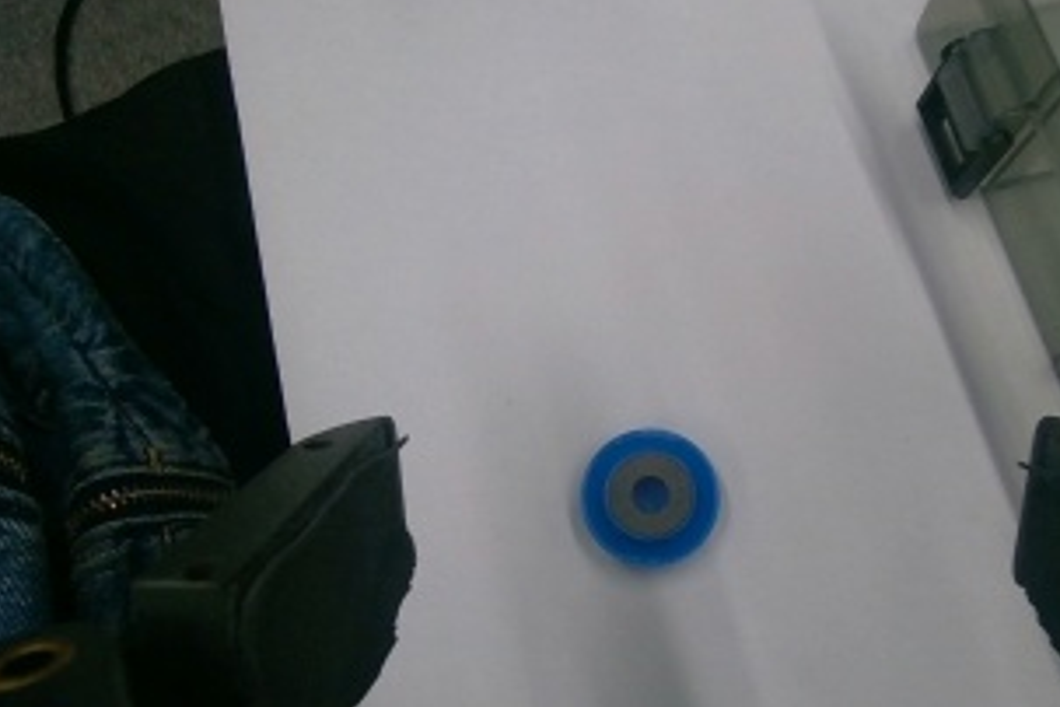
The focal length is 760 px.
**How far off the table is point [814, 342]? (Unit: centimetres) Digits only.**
0

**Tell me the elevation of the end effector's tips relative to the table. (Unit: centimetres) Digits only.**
6

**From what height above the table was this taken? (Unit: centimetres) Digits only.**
17

